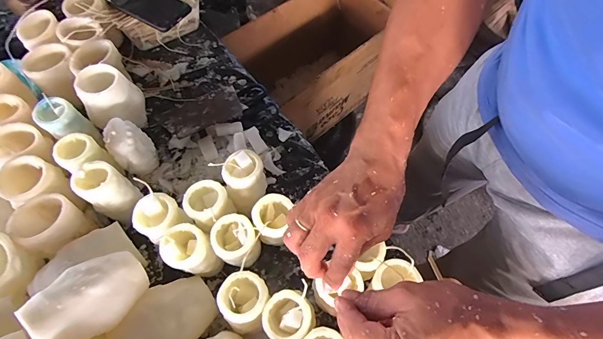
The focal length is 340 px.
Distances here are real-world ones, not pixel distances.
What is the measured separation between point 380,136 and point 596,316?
21.2 centimetres

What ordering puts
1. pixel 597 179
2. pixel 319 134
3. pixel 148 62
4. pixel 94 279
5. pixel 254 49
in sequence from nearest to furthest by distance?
pixel 597 179
pixel 94 279
pixel 148 62
pixel 254 49
pixel 319 134

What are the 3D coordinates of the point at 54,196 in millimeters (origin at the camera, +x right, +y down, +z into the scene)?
(-312, 35, 429)

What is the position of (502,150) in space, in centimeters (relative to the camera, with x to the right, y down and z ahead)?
(25.9, -2.5, 43.8)

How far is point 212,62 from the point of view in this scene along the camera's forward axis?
2.140 ft

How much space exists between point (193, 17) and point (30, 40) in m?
0.27

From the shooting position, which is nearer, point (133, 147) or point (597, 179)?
point (597, 179)

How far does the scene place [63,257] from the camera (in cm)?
40.6

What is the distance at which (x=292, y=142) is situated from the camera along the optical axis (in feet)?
1.86

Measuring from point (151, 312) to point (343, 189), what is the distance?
0.27m

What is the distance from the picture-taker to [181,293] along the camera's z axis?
41.1 cm

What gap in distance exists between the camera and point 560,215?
1.296ft

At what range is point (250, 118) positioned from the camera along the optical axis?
1.922 ft

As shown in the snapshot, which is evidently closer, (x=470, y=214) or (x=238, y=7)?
(x=238, y=7)

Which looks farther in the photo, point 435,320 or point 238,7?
point 238,7

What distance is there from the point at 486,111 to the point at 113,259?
0.51m

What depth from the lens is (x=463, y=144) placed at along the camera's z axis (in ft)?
1.52

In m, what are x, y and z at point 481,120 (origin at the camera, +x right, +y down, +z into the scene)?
(0.255, -0.069, 0.481)

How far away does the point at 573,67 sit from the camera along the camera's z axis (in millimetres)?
237

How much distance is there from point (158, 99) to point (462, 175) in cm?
58.6

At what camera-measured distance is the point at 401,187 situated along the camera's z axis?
32.8cm

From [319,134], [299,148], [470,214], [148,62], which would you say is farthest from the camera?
[470,214]

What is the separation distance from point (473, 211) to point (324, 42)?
813 millimetres
